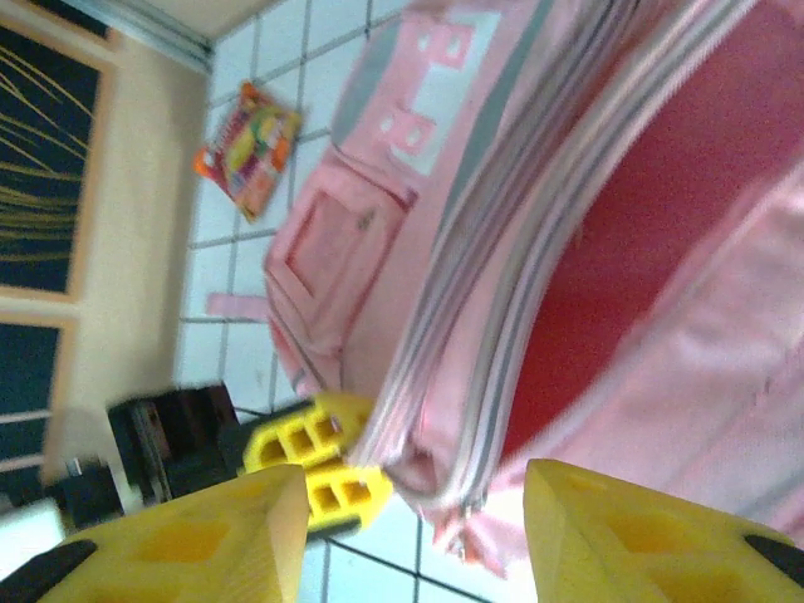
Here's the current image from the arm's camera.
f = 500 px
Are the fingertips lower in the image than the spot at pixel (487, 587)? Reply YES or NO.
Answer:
NO
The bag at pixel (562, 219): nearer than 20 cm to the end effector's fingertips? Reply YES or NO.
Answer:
YES
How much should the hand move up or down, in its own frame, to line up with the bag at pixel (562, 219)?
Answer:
3.3 cm up
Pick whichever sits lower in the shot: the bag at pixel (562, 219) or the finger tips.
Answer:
the finger tips
